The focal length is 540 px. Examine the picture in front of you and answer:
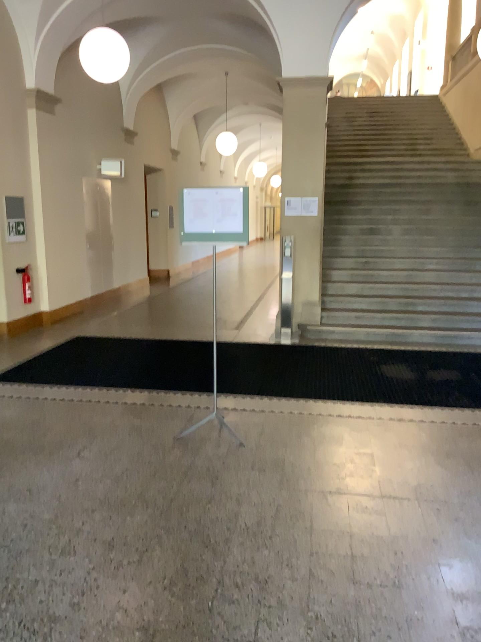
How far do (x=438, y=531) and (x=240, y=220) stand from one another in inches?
89.5

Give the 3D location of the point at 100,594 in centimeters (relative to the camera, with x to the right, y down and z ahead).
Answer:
(-60, 121, 231)

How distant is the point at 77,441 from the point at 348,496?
192 cm

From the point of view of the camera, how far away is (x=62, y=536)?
8.85ft

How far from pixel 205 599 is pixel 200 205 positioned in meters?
2.48

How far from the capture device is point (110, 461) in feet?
11.5

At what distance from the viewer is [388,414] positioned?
4.34 m

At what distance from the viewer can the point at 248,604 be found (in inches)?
88.7

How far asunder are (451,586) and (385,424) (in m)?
1.83

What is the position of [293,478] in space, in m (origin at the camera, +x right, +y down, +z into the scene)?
(0.33, 1.02, 3.31)

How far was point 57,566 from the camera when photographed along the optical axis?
2.47 meters

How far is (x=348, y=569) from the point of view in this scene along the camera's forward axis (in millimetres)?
2479

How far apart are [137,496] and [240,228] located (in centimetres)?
188

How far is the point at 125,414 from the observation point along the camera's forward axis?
14.2 feet

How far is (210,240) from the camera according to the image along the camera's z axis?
12.5 feet

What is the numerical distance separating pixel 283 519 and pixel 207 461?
812mm

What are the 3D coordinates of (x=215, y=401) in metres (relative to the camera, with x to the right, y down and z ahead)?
(-0.21, 0.75, 4.61)

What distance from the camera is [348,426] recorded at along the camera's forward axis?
162 inches

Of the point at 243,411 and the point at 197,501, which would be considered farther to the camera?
the point at 243,411
